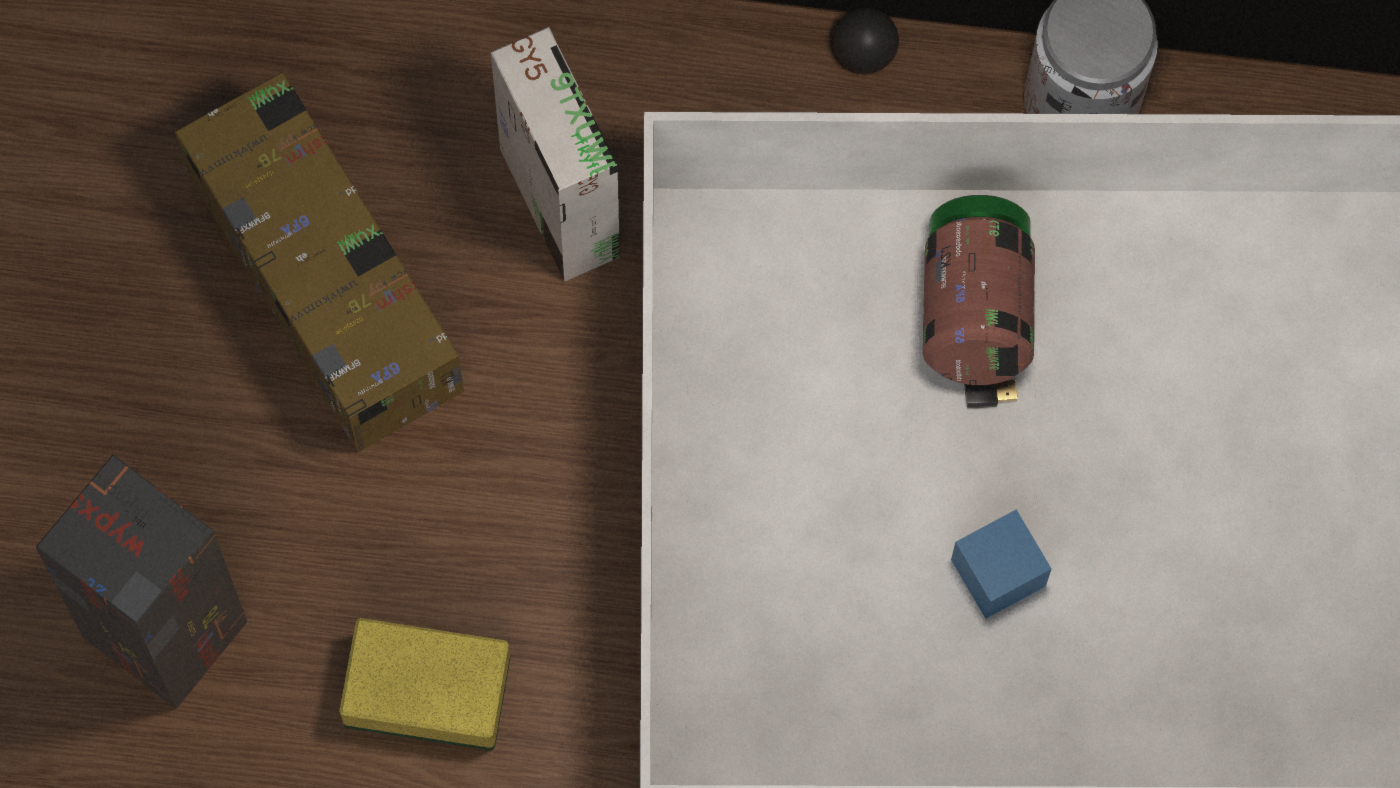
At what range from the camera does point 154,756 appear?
8.351 feet

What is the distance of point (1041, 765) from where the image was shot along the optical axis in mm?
2546

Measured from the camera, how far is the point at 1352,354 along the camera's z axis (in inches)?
103.15

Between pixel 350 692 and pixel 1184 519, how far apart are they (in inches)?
19.67

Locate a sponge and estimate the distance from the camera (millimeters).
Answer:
(425, 684), 2522 millimeters

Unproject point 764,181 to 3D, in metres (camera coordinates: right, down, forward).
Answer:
(0.039, -0.127, 2.634)

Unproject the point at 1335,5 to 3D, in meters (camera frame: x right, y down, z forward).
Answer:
(0.403, -0.246, 2.791)

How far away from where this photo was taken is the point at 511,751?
2548mm

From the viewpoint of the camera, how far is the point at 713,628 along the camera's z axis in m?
2.568

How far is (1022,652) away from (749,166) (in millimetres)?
330

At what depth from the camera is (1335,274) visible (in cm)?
263.5

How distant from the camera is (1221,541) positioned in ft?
8.483

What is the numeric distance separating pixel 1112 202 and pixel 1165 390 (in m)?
0.121

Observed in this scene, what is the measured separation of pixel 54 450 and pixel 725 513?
0.398 metres

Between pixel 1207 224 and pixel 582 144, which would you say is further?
pixel 1207 224

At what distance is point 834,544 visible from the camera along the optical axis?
8.474 ft
